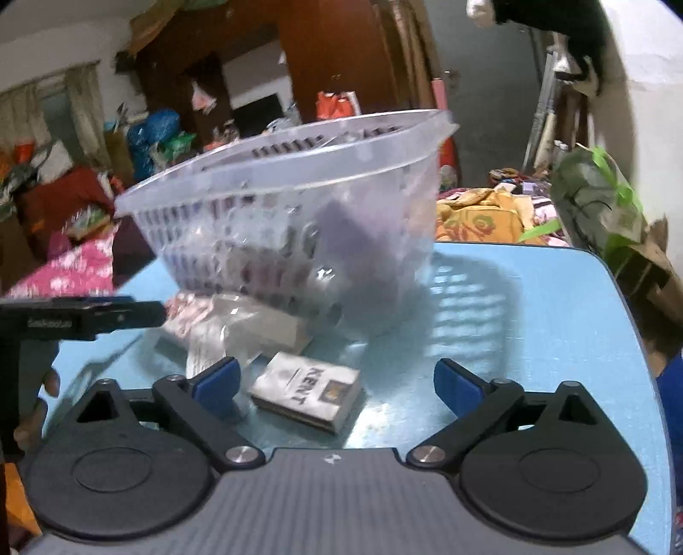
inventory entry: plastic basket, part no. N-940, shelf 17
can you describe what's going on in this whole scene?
a gripper with dark jaws and blue pads is reaching toward a light blue table that holds a clear plastic basket, a small box and some plastic wrapping. behind it is a cluttered room with piles of fabric, bags and a brown wooden cabinet. another black device pokes in from the left with a hand near it.
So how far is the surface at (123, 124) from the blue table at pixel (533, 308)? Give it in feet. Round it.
13 ft
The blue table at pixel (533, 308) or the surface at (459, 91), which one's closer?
The blue table at pixel (533, 308)
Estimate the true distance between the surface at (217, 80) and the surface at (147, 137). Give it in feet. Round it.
3 ft
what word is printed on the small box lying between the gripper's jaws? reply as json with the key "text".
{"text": "KENT"}
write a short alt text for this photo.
a gripper reaches toward a small box beside a clear plastic basket on a light blue table in a cluttered room.
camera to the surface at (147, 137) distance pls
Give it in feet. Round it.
8 ft
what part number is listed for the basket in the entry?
the part number listed is N-940.
